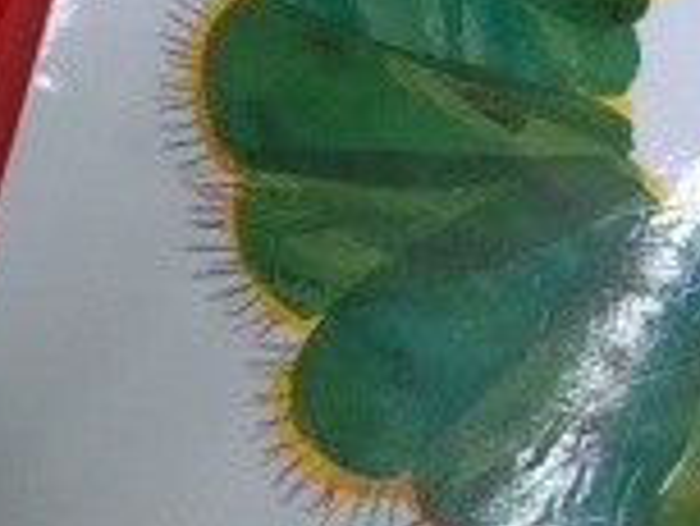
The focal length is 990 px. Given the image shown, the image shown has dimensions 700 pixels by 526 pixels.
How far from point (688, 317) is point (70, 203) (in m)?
0.06

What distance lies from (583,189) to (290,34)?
3.0cm

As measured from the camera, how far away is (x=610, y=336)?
8.7 cm

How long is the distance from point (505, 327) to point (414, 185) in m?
0.01

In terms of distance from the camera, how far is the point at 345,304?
0.273 ft

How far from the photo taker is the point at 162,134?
8.5 cm

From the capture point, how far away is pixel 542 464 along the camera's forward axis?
0.08 meters

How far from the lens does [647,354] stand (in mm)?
87

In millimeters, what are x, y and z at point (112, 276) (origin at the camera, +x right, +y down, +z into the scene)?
(-19, 1, 81)

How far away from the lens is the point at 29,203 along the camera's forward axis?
3.23 inches

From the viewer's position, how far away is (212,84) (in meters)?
0.09

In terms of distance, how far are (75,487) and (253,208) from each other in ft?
0.09

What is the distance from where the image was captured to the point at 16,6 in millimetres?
109

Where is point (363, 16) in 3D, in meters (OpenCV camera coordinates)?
(0.001, -0.023, 0.092)

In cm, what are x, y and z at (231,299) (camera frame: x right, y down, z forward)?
(-1.0, 0.3, 8.2)

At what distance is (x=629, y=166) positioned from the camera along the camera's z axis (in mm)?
93

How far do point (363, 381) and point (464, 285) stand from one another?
12 millimetres
